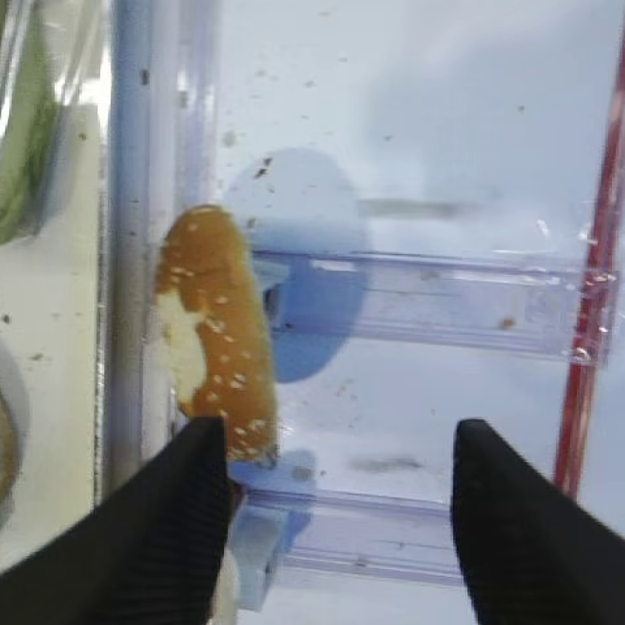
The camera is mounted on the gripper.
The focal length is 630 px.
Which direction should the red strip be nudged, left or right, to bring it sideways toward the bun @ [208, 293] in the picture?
Left.
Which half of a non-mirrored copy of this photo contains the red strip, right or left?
Right.
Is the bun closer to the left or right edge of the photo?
Left.
